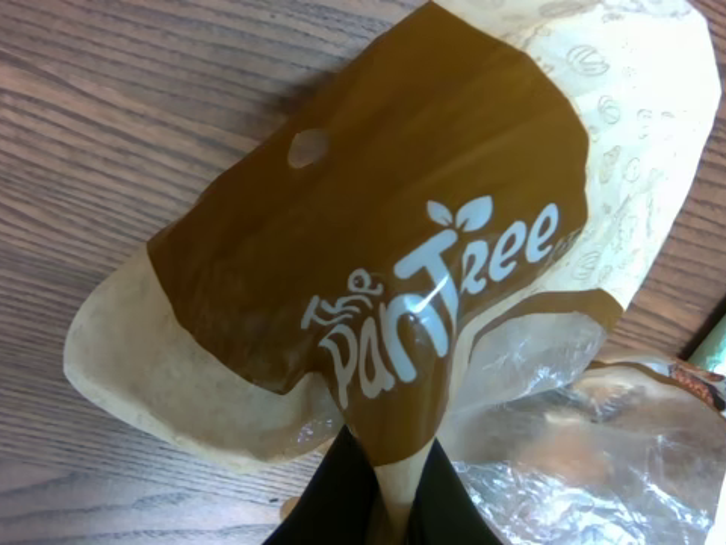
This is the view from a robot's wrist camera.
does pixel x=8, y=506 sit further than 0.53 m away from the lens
Nope
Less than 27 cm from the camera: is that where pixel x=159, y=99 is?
Yep
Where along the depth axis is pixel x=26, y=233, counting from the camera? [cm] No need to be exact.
Estimated at 20 cm.
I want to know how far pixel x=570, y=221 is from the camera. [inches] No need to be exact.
Roughly 3 in.
